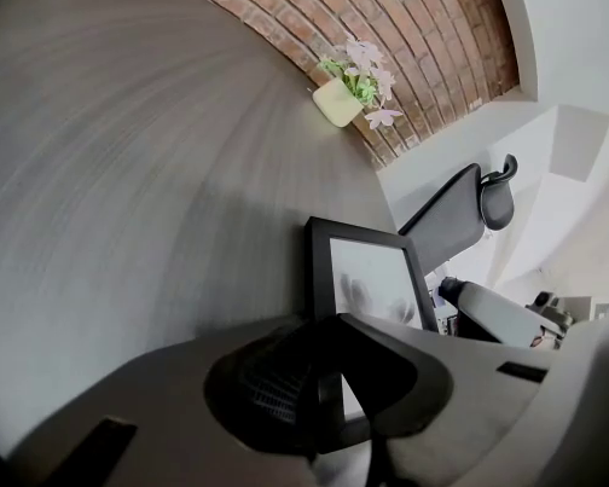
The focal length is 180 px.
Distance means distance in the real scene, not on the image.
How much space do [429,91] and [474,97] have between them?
0.679 ft

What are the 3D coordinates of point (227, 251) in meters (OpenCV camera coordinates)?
(-0.041, 0.005, 0.094)

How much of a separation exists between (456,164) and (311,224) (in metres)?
0.637

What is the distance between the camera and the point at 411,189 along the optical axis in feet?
1.859

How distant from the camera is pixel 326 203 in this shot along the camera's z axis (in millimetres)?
188

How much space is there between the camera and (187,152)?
9.4 cm

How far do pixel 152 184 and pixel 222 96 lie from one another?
0.400ft

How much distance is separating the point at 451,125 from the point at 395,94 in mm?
280

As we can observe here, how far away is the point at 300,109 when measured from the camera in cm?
25.1

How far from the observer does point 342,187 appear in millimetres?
237

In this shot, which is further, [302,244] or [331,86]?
[331,86]

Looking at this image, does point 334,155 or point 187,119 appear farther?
point 334,155

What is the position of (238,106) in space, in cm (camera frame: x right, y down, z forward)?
(-6.6, -12.9, 14.3)

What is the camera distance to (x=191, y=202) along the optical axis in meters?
0.088

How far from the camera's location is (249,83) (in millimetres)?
173

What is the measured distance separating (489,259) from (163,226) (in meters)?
1.739

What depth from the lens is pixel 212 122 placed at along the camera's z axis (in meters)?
0.115

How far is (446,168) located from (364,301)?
633 mm

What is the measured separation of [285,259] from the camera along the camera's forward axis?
12.1 cm

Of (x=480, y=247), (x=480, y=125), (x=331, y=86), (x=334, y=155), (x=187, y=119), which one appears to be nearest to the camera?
(x=187, y=119)

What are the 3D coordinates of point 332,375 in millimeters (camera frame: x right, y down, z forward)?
(16, 85, 104)

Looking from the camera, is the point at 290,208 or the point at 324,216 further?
the point at 324,216

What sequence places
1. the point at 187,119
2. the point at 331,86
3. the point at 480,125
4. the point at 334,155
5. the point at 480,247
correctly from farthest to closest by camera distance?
the point at 480,247 → the point at 480,125 → the point at 331,86 → the point at 334,155 → the point at 187,119
